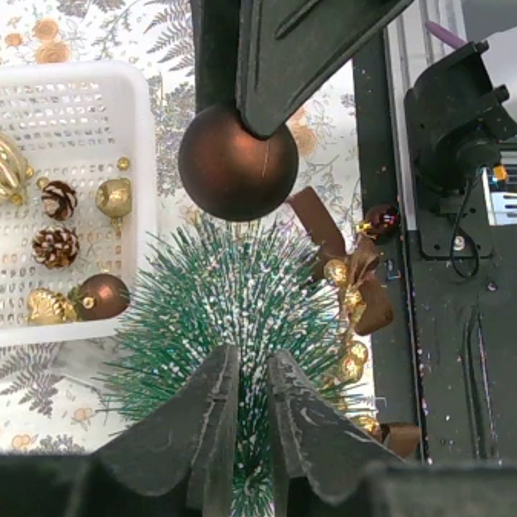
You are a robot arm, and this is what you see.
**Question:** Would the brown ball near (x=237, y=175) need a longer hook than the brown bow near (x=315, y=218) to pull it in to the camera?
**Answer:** no

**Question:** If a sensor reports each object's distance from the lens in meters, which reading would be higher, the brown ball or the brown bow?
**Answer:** the brown bow

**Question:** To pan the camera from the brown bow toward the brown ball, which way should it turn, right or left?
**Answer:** left

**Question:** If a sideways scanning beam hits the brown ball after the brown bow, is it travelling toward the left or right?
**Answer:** left

